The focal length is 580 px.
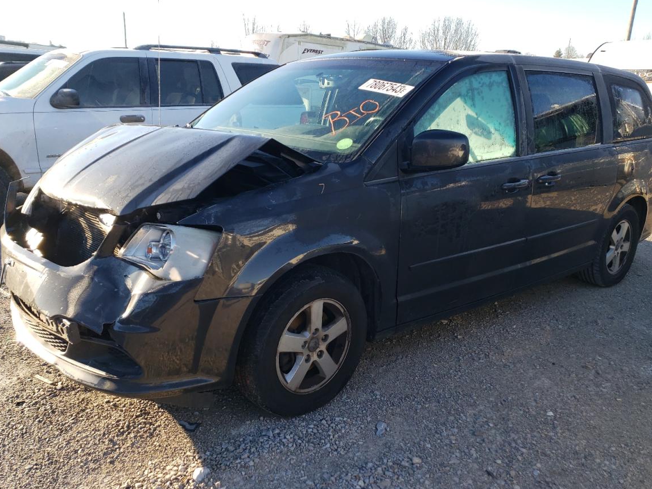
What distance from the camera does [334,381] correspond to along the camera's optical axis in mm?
3039

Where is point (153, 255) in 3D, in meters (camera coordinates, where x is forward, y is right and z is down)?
(2.46, -0.73, 0.05)

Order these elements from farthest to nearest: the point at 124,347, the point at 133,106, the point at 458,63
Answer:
the point at 133,106, the point at 458,63, the point at 124,347

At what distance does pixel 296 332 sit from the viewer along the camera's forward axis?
2.85 metres

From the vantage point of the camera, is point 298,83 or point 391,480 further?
point 298,83

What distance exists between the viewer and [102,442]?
2.71 meters

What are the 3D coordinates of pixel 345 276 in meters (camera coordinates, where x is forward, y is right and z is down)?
(3.04, 0.10, 0.17)

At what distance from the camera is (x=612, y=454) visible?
2777mm

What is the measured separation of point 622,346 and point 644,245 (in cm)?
326

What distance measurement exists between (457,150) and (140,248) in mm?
1690

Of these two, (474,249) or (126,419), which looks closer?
(126,419)

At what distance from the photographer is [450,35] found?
36453mm

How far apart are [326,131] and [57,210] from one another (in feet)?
4.89

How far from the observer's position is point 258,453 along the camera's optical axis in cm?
266

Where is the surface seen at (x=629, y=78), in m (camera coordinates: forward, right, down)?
(5.00, 2.67, -1.46)

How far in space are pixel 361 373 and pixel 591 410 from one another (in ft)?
4.21

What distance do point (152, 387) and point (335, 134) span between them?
1661 mm

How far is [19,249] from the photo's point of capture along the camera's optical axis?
9.40 ft

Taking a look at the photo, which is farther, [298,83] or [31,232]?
[298,83]

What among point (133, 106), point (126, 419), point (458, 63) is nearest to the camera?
point (126, 419)

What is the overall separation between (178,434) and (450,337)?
197 centimetres

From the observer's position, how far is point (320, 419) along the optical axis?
2947 millimetres

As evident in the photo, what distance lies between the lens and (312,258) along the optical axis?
2.86 meters
